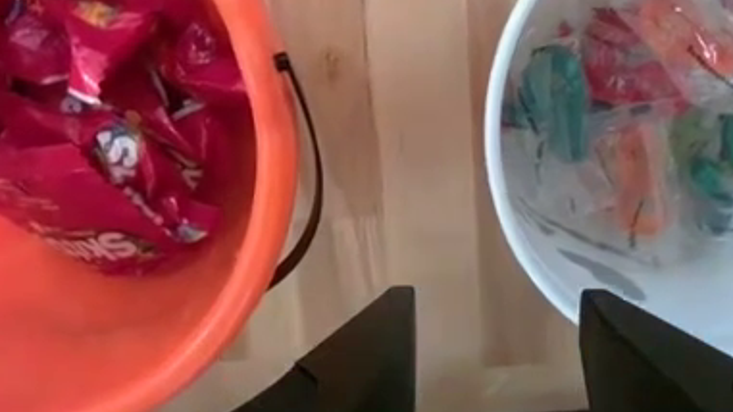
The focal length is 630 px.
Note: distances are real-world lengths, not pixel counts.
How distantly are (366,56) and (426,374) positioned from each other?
0.518 feet

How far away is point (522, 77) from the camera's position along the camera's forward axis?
0.789 ft

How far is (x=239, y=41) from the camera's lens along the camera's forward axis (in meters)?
0.15

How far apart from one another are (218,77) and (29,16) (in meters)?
0.06

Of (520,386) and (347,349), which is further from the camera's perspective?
(520,386)

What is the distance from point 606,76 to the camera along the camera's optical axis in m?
0.23

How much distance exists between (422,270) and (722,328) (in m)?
0.14

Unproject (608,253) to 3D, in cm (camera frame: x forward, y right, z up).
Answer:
(24.4, 9.9, -1.9)

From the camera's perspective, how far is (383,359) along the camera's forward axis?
0.253 feet

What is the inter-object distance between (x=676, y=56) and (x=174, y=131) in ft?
0.62

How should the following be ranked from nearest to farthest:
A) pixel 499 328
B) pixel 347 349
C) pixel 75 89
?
1. pixel 347 349
2. pixel 75 89
3. pixel 499 328

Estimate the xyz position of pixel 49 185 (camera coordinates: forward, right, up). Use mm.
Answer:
(215, -102, 7)

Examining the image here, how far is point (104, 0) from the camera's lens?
21.1 cm

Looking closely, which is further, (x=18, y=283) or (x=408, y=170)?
(x=408, y=170)

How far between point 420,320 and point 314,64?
13.2 cm

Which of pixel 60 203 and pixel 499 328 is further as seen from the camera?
pixel 499 328

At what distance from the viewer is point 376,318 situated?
0.09 m

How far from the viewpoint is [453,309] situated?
1.001 feet

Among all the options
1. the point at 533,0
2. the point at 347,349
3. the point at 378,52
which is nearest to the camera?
the point at 347,349

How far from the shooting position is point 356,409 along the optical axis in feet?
0.21

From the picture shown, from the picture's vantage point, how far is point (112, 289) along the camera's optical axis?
252mm

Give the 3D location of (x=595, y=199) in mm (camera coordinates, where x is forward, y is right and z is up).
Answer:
(240, 92, 3)

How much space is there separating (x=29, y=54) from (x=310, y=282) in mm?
147
